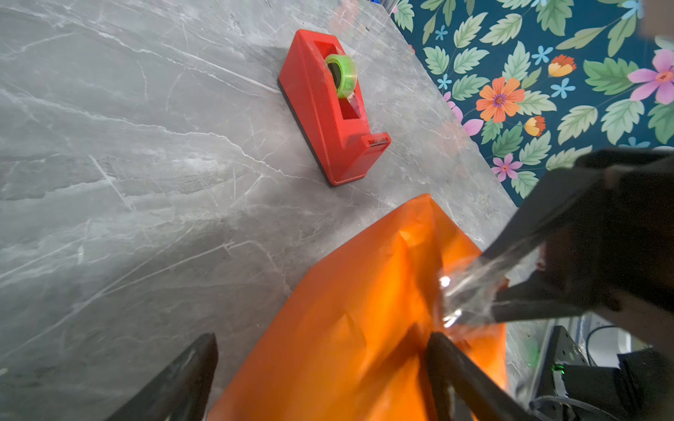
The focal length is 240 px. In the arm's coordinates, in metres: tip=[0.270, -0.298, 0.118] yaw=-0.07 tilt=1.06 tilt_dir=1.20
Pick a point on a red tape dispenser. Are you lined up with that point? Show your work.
Red tape dispenser: at (319, 84)
Where the gripper would land, going straight down: (326, 343)
Gap right in the image ≈ 0.014 m, after correcting for the viewing angle (in raw pixels, the point is left of the landing spot)
Gap up in the image ≈ 0.225 m
Image right, in the arm's axes = (cos(yaw), sin(yaw)) = (cos(-0.07), sin(-0.07)) = (0.998, -0.070)
Image up, in the arm's axes = (-sin(yaw), cos(yaw)) = (0.070, 0.998)
Move = gap right * image right + gap up * image up = 0.014 * (0.998, -0.070) + 0.225 * (0.070, 0.998) = (0.030, 0.224) m
Target = tip + move = (0.270, -0.298) + (0.030, 0.224) = (0.300, -0.074) m
Distance to move = sqrt(0.030^2 + 0.224^2) = 0.226 m
Lined up (within 0.02 m)? 0.226 >= 0.02, so no
